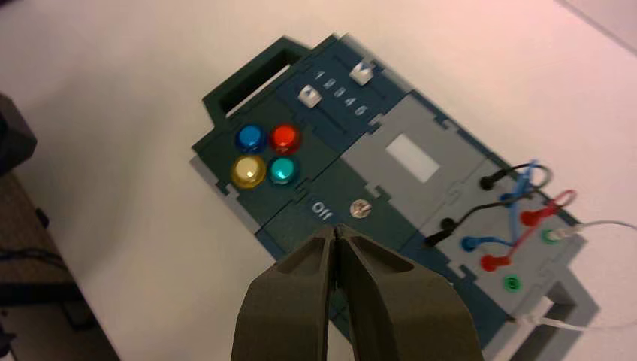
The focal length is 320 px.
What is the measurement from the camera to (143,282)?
1.170 feet

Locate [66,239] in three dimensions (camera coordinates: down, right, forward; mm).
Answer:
(72, -295, 372)

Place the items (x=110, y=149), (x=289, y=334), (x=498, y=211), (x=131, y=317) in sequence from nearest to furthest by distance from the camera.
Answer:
(x=289, y=334)
(x=498, y=211)
(x=131, y=317)
(x=110, y=149)

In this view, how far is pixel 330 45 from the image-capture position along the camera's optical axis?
1.153 ft

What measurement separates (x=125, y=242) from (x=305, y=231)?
229 millimetres

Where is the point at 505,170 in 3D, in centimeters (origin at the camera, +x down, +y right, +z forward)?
(-0.7, 16.4, 27.7)

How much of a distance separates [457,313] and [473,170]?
0.265 m

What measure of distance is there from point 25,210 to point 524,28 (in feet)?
2.290

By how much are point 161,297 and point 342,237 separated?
313mm

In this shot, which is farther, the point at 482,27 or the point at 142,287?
the point at 482,27

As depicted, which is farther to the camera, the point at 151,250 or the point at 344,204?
the point at 151,250

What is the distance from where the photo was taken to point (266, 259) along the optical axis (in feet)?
1.184

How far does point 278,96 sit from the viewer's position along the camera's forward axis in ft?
1.095

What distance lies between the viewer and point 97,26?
0.464 meters

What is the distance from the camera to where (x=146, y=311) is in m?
0.348

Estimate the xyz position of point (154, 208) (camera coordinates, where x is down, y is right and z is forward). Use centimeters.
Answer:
(3.6, -19.5, 38.2)

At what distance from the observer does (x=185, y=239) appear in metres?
0.370

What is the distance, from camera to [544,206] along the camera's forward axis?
28.9 cm

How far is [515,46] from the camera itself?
0.440m

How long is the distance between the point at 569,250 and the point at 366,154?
197 mm

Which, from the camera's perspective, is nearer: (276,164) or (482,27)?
(276,164)

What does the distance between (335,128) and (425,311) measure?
0.863 feet

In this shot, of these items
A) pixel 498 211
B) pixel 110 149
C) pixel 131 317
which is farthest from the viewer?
pixel 110 149
